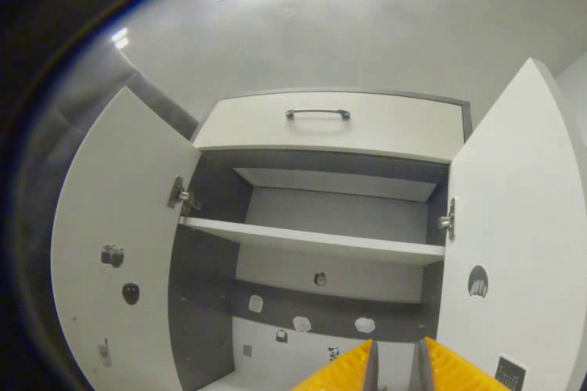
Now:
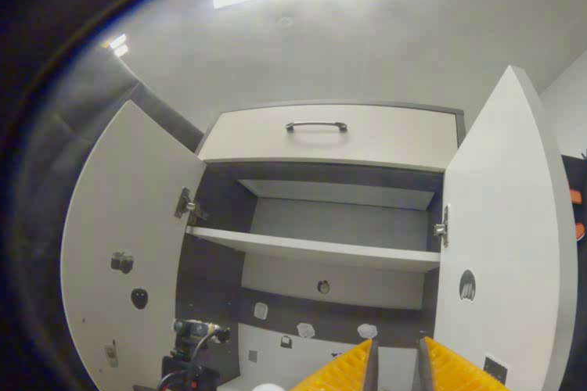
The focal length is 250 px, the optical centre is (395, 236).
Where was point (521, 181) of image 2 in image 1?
[543, 175]
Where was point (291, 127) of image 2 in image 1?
[291, 114]
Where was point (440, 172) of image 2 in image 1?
[445, 163]
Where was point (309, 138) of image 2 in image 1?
[310, 125]
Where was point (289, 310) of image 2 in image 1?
[285, 303]
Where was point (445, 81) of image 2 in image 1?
[446, 74]
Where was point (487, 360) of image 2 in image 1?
[501, 360]
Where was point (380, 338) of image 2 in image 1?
[378, 332]
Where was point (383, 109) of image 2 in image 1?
[387, 98]
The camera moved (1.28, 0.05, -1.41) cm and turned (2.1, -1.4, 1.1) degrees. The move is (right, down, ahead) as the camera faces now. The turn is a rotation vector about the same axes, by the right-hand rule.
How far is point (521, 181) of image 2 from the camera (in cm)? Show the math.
Same point in image 1: (543, 175)
Lens distortion: too large to triangulate
Estimated depth ≈ 14.9 cm
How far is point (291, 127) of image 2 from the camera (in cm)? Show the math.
Same point in image 1: (291, 114)
Lens distortion: too large to triangulate
Estimated depth ≈ 37.8 cm
